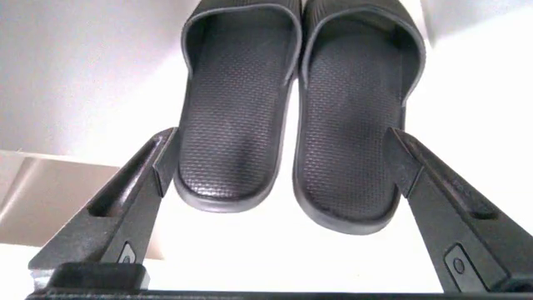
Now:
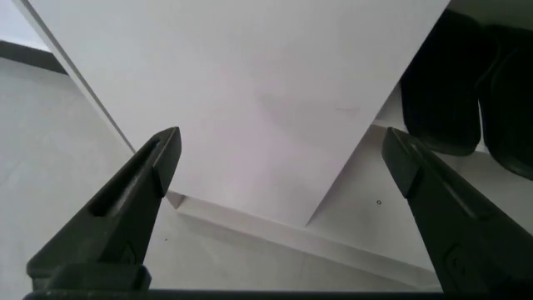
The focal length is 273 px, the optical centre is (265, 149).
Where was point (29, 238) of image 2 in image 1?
out of view
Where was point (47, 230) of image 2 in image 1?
out of view
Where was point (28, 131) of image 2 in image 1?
out of view
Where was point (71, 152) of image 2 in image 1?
out of view
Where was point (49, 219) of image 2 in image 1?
out of view
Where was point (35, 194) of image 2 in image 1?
out of view
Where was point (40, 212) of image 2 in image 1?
out of view
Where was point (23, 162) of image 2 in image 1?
out of view
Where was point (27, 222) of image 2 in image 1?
out of view
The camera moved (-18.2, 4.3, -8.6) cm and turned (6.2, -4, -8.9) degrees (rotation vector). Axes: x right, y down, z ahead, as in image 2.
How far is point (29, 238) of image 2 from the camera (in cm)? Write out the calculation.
Match in image 1: out of view, so can't triangulate
Depth by eye: about 52.2 cm
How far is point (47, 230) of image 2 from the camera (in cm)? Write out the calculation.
Match in image 1: out of view, so can't triangulate
Depth by eye: about 53.1 cm
